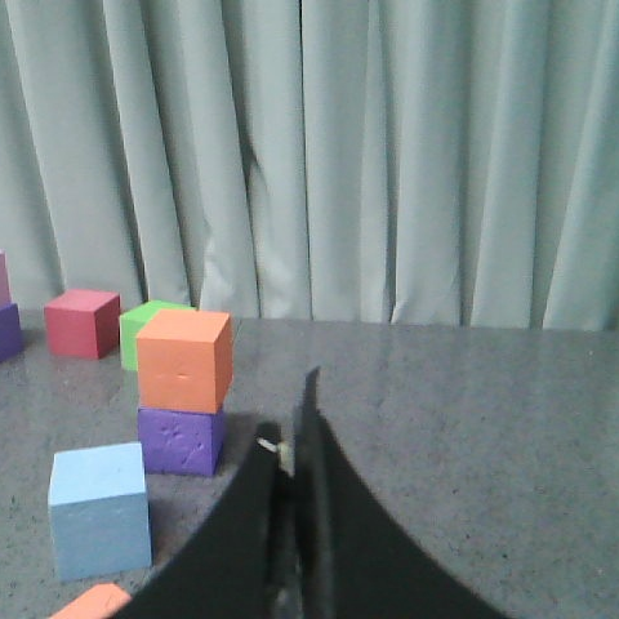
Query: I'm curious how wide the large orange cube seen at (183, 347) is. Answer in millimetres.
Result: 74 mm
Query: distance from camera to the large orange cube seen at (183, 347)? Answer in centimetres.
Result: 47.4 cm
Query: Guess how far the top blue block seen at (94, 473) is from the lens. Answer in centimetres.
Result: 42.0 cm
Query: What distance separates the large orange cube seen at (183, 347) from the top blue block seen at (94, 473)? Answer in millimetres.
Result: 107 mm
